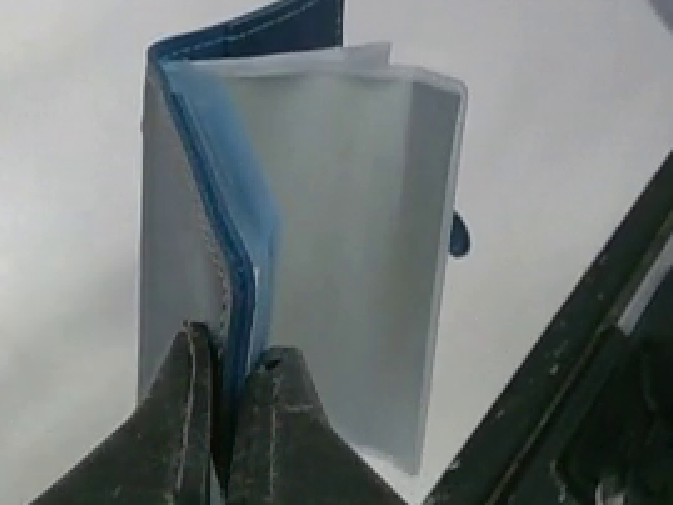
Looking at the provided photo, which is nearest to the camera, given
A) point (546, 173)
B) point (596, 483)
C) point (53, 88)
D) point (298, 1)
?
point (298, 1)

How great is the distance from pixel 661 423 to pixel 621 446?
0.105ft

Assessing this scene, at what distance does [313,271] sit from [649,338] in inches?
15.33

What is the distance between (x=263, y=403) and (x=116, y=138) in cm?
31.4

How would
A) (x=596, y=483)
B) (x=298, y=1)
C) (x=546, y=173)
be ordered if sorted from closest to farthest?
(x=298, y=1), (x=596, y=483), (x=546, y=173)

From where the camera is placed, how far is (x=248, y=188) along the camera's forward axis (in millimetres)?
147

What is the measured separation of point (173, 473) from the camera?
0.295 ft

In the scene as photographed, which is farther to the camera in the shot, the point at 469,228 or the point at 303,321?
the point at 469,228

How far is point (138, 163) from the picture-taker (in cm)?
40.8

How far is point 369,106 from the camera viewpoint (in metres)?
0.205

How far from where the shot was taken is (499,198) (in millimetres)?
541

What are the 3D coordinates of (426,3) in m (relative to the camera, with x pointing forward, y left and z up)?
(0.564, -0.051, 0.143)

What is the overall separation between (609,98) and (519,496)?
29.1 centimetres

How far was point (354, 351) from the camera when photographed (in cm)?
23.0

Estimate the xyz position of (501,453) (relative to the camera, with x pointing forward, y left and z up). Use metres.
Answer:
(0.476, -0.079, -0.097)

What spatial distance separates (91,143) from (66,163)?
15mm

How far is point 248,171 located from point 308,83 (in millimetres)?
51

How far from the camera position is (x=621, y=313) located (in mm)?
567

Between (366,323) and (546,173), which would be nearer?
(366,323)

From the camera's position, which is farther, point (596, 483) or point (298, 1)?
point (596, 483)

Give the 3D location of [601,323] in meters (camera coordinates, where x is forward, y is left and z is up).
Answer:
(0.554, -0.148, -0.040)

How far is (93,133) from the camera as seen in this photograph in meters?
0.401

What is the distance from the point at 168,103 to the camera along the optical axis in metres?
0.168
